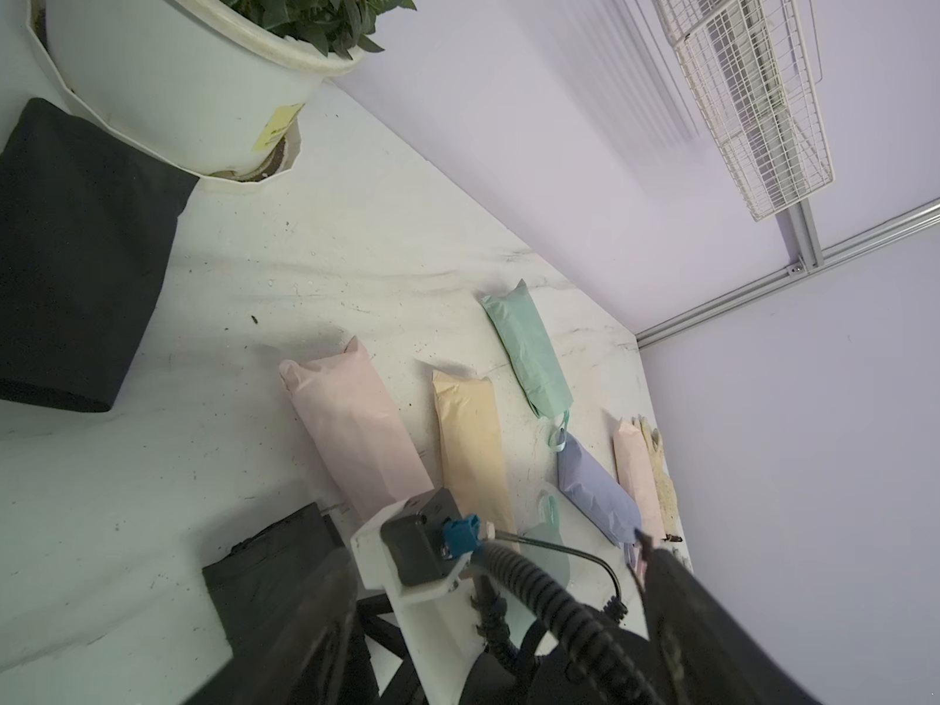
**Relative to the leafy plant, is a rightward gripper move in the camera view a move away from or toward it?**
Away from

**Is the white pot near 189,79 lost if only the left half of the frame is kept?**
No

